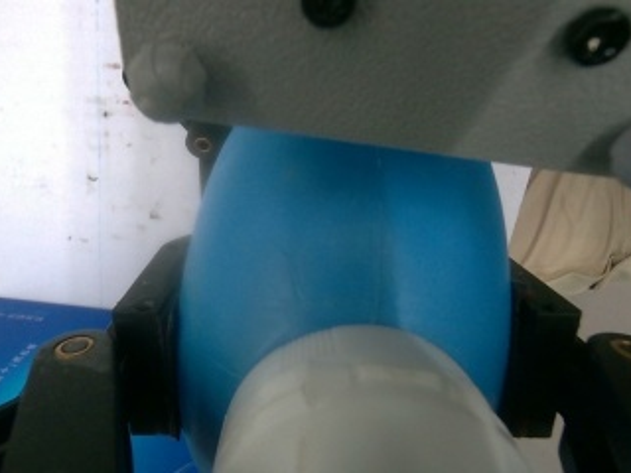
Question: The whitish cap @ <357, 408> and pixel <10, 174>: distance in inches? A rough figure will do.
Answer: 13in

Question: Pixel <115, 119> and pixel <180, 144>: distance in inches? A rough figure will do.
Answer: 2in

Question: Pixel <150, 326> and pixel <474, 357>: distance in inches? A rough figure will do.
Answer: 2in

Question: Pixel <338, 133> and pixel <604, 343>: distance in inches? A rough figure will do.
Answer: 2in

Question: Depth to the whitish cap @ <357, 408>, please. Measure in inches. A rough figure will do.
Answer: The depth is 2in.

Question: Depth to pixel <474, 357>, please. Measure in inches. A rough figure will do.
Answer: Estimated at 3in.

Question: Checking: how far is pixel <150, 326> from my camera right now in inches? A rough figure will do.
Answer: Estimated at 3in.

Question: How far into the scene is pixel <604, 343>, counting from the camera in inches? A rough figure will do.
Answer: Roughly 3in.

